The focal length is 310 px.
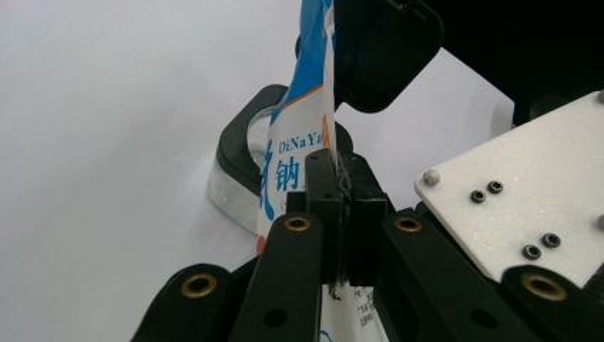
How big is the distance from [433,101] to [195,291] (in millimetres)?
413

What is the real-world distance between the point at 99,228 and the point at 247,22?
257mm

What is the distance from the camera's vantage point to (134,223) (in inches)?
8.50

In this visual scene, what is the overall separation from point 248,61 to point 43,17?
0.572 ft

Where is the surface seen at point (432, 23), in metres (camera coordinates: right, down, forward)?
(0.072, -0.080, 0.167)

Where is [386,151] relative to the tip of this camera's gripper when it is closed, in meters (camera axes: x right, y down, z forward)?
(0.083, -0.027, 0.223)

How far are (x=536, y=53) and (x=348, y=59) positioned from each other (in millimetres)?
456

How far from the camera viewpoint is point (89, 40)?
264 millimetres

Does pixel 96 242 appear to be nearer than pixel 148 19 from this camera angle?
Yes

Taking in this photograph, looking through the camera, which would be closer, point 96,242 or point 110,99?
point 96,242

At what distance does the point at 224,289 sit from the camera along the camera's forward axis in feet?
0.188

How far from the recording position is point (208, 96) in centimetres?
28.3

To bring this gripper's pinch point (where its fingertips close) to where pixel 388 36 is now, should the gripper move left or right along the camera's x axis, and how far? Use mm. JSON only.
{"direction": "right", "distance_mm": 40}

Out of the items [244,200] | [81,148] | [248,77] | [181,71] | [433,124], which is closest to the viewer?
[244,200]

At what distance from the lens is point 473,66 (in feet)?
1.706

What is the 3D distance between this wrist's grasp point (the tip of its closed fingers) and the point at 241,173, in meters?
0.075

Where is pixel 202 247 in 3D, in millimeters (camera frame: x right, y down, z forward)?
(-71, 56, 226)

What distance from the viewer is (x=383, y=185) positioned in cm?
31.2

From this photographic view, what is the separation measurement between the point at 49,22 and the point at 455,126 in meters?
0.441

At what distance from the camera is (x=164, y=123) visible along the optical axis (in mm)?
256

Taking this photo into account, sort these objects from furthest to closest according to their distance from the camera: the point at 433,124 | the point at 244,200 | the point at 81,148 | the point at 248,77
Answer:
the point at 433,124 → the point at 248,77 → the point at 81,148 → the point at 244,200

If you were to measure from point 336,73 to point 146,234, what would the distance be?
0.173 meters

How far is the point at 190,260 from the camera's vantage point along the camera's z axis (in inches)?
8.61

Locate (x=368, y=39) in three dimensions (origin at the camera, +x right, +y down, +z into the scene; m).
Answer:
(0.041, -0.079, 0.185)

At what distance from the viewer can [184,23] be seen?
0.309 metres

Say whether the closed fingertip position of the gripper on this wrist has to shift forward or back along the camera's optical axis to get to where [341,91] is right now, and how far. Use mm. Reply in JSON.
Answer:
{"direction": "forward", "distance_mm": 98}

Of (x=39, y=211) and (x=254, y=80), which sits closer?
(x=39, y=211)
